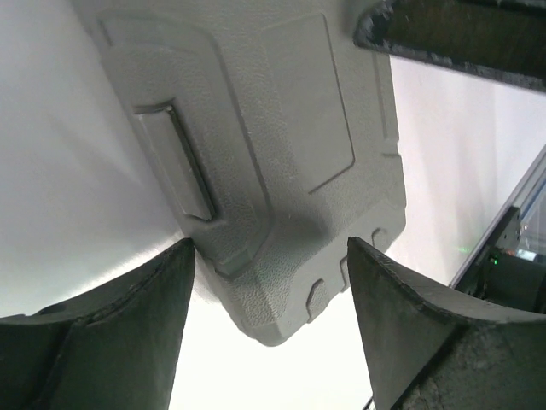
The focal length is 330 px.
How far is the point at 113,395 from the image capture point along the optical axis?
77mm

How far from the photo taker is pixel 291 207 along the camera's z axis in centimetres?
13.5

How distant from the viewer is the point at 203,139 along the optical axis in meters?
0.107

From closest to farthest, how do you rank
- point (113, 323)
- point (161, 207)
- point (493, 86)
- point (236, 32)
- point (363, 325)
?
point (113, 323) < point (236, 32) < point (363, 325) < point (161, 207) < point (493, 86)

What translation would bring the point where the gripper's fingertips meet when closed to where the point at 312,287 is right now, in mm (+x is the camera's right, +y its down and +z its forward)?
(19, 19, 5)

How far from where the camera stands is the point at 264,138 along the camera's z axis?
0.121 meters

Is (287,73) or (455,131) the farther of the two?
(455,131)

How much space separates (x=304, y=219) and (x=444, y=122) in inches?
8.67

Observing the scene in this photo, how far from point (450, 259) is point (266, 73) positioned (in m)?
0.334

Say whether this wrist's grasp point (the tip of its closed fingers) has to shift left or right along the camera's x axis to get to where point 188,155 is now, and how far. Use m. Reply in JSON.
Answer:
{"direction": "left", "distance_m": 0.026}

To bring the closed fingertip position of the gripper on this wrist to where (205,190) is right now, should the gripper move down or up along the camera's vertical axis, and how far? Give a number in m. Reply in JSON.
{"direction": "up", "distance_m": 0.024}

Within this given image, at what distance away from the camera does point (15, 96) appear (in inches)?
4.38

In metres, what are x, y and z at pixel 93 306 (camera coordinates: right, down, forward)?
(-0.041, 0.023, 0.075)

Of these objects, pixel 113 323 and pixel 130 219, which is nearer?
pixel 113 323

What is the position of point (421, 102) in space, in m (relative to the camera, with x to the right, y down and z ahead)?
(0.116, -0.082, 0.263)

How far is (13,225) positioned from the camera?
118 millimetres

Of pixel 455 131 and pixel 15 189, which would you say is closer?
pixel 15 189

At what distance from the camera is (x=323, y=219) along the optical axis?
5.88 inches

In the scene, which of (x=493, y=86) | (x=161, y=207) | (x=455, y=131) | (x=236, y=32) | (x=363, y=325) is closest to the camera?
(x=236, y=32)

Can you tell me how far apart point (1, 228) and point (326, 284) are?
0.133m

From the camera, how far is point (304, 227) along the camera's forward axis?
143mm

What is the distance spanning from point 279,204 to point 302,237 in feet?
0.068

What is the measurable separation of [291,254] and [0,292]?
110mm

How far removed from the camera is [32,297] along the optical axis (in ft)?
0.416

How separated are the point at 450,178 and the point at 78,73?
317mm

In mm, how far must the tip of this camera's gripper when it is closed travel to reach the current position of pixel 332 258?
32

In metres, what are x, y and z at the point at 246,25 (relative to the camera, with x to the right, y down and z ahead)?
(-0.010, -0.058, 0.107)
